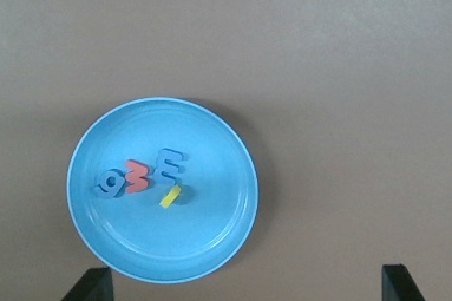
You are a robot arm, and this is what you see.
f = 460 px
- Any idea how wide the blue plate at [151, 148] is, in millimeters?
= 196
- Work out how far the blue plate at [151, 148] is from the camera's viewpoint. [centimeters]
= 48.3
